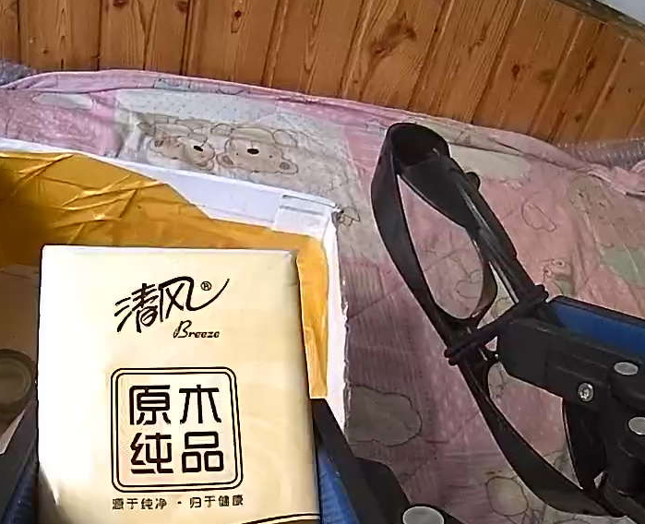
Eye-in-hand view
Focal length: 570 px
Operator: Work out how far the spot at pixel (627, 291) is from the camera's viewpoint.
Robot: about 58.3cm
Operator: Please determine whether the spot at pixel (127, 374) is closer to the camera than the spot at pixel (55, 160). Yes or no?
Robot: yes
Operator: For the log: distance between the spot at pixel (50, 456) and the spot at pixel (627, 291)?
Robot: about 63.8cm
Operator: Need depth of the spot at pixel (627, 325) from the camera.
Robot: about 15.9cm
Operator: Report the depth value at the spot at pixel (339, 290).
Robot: about 27.5cm
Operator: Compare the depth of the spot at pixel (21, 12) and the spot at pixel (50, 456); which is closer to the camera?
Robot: the spot at pixel (50, 456)
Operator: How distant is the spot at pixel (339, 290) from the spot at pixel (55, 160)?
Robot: about 17.5cm
